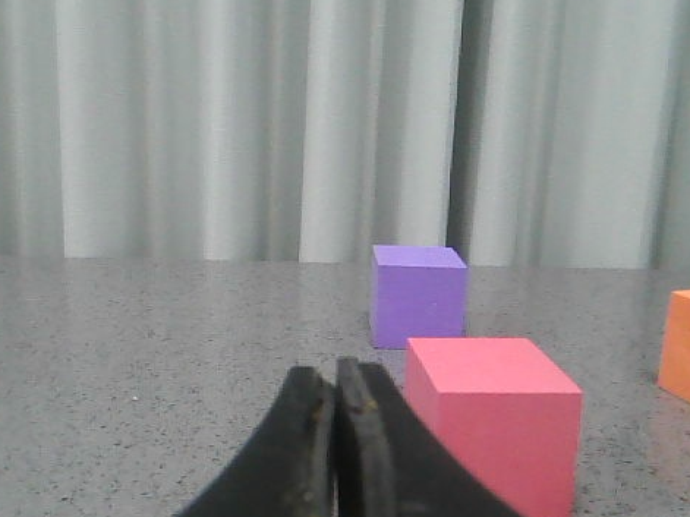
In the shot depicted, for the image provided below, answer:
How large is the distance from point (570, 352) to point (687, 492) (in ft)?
0.57

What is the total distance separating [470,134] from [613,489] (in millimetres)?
460

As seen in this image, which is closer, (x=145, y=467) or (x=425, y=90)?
(x=145, y=467)

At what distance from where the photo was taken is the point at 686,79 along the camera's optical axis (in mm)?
736

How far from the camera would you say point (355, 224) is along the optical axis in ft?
2.42

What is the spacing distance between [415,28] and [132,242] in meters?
0.35

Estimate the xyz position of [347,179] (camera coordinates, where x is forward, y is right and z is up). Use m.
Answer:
(0.720, 0.003, 0.080)

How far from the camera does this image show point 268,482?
0.08m

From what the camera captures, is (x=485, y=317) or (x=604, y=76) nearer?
(x=485, y=317)

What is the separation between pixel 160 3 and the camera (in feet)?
2.21

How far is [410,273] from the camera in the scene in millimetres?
484

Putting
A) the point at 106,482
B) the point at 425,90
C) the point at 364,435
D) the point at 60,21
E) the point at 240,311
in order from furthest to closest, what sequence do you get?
the point at 425,90
the point at 60,21
the point at 240,311
the point at 106,482
the point at 364,435

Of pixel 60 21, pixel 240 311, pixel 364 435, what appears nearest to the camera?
pixel 364 435

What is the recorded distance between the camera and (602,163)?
739mm

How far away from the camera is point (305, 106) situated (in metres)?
0.70

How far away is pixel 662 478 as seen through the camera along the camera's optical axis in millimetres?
349

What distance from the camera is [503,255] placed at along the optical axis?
746mm

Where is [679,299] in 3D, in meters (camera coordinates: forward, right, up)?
(0.436, 0.199, -0.024)

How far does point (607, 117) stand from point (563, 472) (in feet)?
1.68

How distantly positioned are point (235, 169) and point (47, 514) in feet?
1.47

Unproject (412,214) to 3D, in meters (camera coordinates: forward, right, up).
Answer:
(0.737, 0.069, 0.045)

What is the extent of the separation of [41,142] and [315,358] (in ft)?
1.30

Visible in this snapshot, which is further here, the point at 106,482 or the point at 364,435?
the point at 106,482
